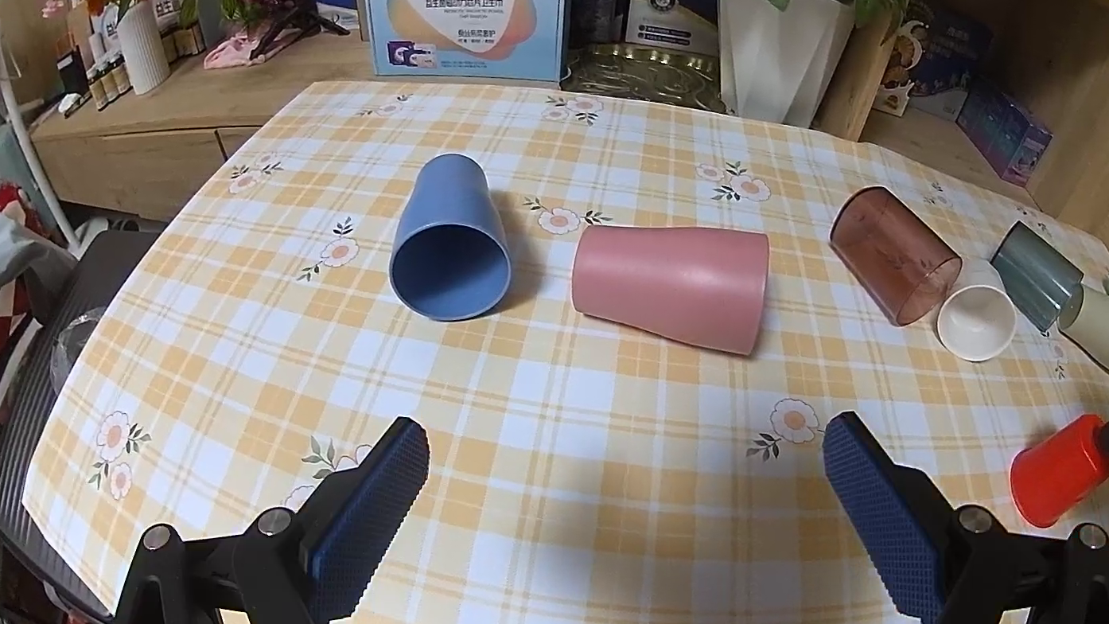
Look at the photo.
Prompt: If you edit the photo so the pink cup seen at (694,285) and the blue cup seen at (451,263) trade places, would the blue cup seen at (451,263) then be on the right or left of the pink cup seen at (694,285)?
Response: right

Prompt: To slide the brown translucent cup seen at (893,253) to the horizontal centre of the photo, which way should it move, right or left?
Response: left

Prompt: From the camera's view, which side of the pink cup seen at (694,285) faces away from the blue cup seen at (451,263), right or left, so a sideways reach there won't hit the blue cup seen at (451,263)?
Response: right

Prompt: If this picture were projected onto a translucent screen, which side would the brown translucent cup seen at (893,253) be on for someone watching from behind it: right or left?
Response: left

